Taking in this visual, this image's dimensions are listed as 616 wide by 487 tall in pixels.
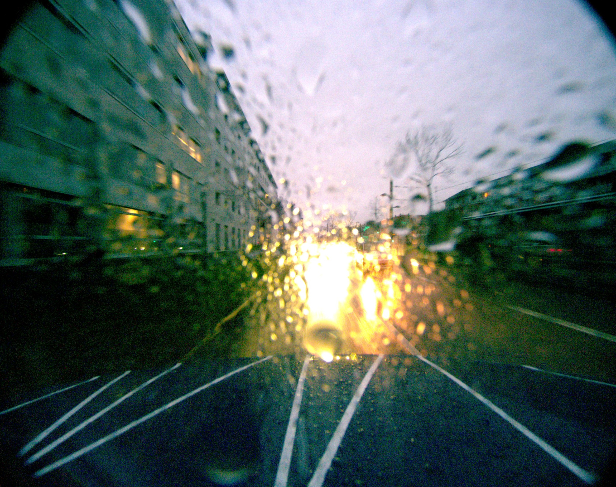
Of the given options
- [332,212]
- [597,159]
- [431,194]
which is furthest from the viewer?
[332,212]

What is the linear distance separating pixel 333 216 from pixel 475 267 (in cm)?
5610

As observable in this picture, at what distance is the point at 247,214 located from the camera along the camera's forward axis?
35536 mm

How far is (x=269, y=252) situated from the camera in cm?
2508

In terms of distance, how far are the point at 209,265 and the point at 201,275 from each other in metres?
3.02

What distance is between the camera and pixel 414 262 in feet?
47.8

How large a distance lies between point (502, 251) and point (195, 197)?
2376cm

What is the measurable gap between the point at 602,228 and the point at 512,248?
87.2 feet

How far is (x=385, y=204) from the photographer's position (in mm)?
26922

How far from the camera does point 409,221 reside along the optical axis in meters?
41.4

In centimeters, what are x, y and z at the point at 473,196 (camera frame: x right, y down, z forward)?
(4250, -1271, 5587)

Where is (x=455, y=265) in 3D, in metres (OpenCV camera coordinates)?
(8.39, 1.09, 12.43)

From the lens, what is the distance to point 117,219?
37.1ft

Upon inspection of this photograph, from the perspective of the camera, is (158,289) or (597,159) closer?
(158,289)

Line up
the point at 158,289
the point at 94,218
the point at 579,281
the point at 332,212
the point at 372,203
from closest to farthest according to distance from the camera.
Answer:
the point at 158,289 < the point at 579,281 < the point at 94,218 < the point at 372,203 < the point at 332,212

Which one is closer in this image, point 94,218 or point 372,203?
point 94,218

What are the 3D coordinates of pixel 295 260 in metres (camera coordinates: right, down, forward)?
(-1.11, 1.23, 17.98)

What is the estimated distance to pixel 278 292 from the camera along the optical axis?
7625 mm

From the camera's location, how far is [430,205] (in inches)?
602

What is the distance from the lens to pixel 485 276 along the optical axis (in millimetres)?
8906

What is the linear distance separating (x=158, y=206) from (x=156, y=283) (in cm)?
993

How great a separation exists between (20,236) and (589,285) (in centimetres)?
1869

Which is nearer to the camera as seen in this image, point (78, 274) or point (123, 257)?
point (78, 274)
